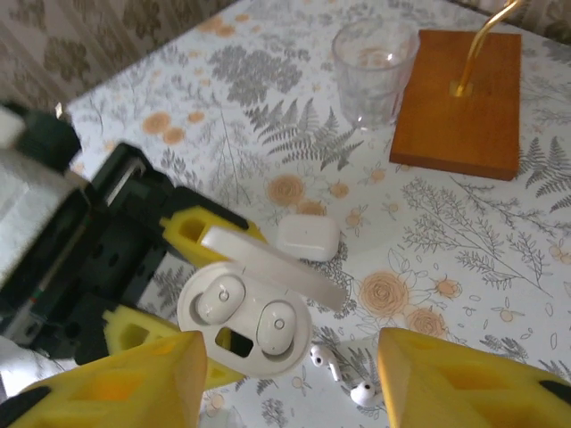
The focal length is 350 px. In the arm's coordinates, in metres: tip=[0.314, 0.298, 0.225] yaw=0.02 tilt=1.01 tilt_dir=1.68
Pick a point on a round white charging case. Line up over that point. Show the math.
Round white charging case: at (243, 333)
Spot straight below the gripper: (329, 402)
Gap right in the image ≈ -0.027 m
Gap up in the image ≈ 0.017 m
Image right, in the arm's axes = (cos(yaw), sin(yaw)) = (cos(0.02), sin(0.02)) = (1.000, 0.020)
Image up, in the arm's axes = (-sin(yaw), cos(yaw)) = (-0.020, 1.000)
Move = gap right × image right + gap up × image up = -0.027 × (1.000, 0.020) + 0.017 × (-0.020, 1.000) = (-0.027, 0.016) m
New position = tip + move = (0.314, 0.298) + (-0.027, 0.016) = (0.287, 0.314) m
Distance to move = √((-0.027)² + 0.016²) = 0.031 m
Lined up before moving (within 0.02 m)? 0.031 ≥ 0.02, so no
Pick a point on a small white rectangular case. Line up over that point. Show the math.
Small white rectangular case: at (308, 237)
Spot straight below the gripper: (329, 402)
Gap right in the image ≈ -0.008 m
Gap up in the image ≈ 0.135 m
Image right, in the arm's axes = (cos(yaw), sin(yaw)) = (cos(0.02), sin(0.02)) = (1.000, 0.020)
Image up, in the arm's axes = (-sin(yaw), cos(yaw)) = (-0.020, 1.000)
Move = gap right × image right + gap up × image up = -0.008 × (1.000, 0.020) + 0.135 × (-0.020, 1.000) = (-0.011, 0.135) m
New position = tip + move = (0.314, 0.298) + (-0.011, 0.135) = (0.303, 0.433) m
Distance to move = √((-0.011)² + 0.135²) = 0.135 m
Lined up before moving (within 0.02 m)? 0.135 ≥ 0.02, so no
